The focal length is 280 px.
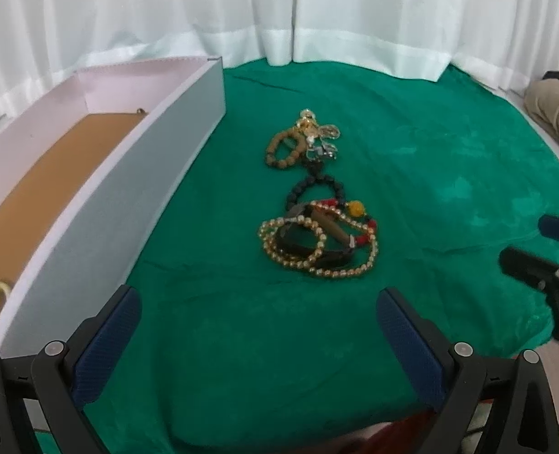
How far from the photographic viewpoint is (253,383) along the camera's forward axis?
0.626 ft

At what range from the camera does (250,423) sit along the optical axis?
0.17 meters

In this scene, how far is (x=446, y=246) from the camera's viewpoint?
0.28 m

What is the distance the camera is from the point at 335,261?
0.25 metres

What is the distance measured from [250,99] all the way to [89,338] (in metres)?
0.48

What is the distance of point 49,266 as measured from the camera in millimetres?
134

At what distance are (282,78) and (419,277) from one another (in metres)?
0.47

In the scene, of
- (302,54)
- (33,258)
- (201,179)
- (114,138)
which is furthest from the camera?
(302,54)

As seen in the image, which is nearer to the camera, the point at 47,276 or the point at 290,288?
the point at 47,276

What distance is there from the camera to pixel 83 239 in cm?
16.8

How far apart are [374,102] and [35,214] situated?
59.8 cm

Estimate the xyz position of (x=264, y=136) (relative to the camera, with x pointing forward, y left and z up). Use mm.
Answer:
(393, 21, 131)

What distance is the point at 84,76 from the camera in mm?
366

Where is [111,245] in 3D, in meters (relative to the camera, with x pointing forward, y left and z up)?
(0.205, 0.140, -0.018)

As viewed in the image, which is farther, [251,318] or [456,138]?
[456,138]

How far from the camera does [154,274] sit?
0.24 metres

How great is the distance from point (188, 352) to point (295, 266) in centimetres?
11.9

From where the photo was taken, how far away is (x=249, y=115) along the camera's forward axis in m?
0.43

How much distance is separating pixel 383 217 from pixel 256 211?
141 millimetres

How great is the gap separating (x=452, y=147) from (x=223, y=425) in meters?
0.50

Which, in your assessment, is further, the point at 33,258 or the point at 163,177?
the point at 163,177

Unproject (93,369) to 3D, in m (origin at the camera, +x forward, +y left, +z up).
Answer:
(0.061, 0.053, -0.043)

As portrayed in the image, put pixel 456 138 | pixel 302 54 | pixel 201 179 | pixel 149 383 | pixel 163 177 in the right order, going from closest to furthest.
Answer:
pixel 149 383
pixel 163 177
pixel 201 179
pixel 456 138
pixel 302 54
